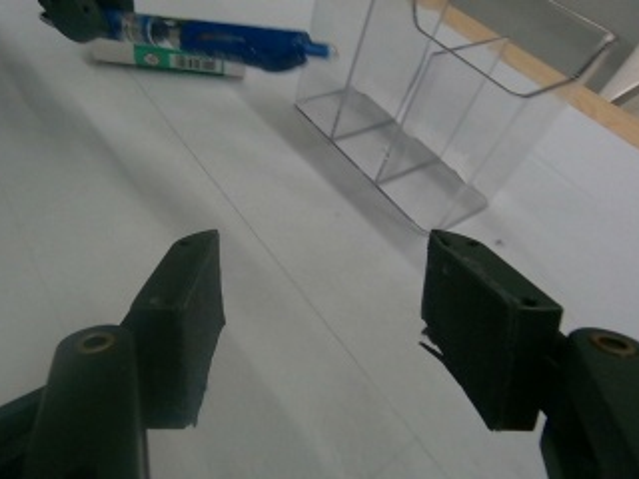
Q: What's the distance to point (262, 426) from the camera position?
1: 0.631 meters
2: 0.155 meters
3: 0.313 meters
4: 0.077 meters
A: 2: 0.155 meters
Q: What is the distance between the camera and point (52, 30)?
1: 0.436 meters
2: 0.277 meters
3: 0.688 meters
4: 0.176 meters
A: 2: 0.277 meters
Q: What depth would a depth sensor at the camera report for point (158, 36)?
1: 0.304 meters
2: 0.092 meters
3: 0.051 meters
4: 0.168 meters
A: 4: 0.168 meters
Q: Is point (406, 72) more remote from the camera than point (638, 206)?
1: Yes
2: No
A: 2: No
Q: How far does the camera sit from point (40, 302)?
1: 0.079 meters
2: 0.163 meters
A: 2: 0.163 meters
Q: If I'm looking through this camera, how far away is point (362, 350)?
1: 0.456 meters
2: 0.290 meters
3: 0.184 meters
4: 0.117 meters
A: 3: 0.184 meters
